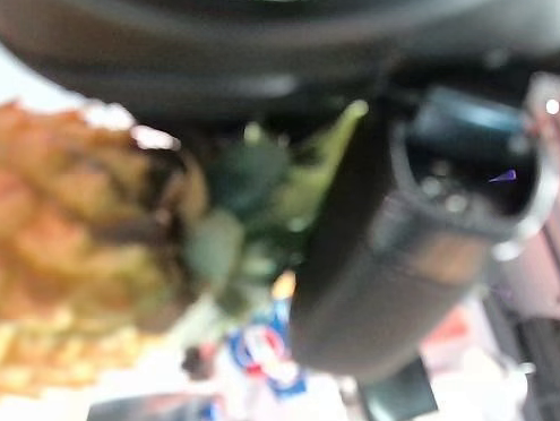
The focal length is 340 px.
- more distant of the spot at <152, 92> / the spot at <180, 183>: the spot at <180, 183>
- depth reading for the spot at <127, 269>: 8 centimeters
- distance between the spot at <152, 92> and the spot at <63, 196>: 4 centimeters
- viewer distance to the spot at <278, 263>: 9 centimeters
- spatial distance the spot at <278, 263> to the spot at <113, 350>: 5 centimeters
- the spot at <63, 196> depth from viewpoint: 8 centimeters
